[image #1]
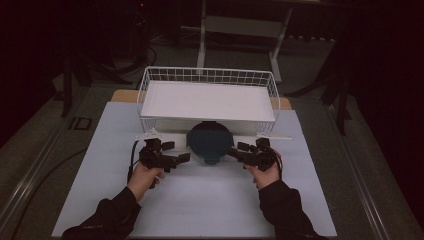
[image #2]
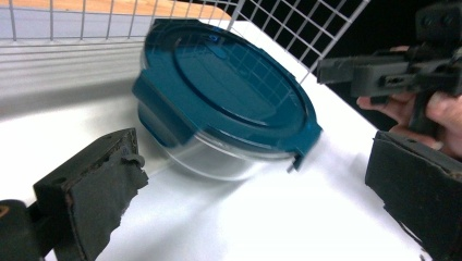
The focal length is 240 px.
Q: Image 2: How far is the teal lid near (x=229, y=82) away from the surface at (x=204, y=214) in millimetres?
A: Approx. 107 mm
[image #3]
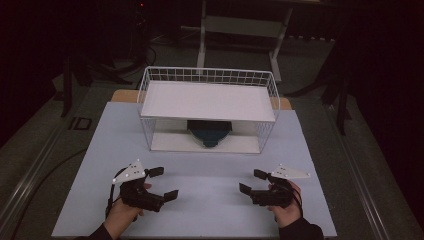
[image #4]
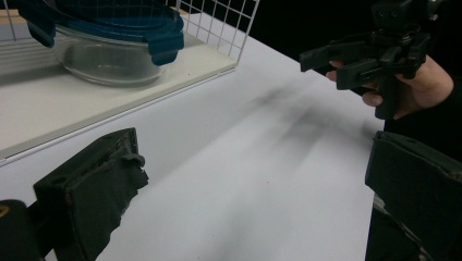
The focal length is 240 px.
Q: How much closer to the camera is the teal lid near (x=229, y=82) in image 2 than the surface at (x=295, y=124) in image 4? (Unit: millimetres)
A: 162 mm
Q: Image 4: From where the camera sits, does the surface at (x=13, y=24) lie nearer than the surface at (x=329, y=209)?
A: No
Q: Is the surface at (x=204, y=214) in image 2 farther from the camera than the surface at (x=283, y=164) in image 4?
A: No
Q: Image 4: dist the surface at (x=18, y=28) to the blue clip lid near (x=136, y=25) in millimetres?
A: Approx. 169 mm
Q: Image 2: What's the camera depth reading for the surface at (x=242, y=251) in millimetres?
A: Approx. 182 mm
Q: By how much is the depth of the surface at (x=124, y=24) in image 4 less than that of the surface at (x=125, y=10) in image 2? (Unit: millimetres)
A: 70 mm
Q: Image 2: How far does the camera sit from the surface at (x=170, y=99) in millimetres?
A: Approx. 143 mm
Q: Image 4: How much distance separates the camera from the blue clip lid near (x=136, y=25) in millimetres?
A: Approx. 248 mm
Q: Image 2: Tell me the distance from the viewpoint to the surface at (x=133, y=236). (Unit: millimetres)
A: Approx. 154 mm
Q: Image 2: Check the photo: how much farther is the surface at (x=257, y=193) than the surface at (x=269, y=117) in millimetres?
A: Approx. 49 mm
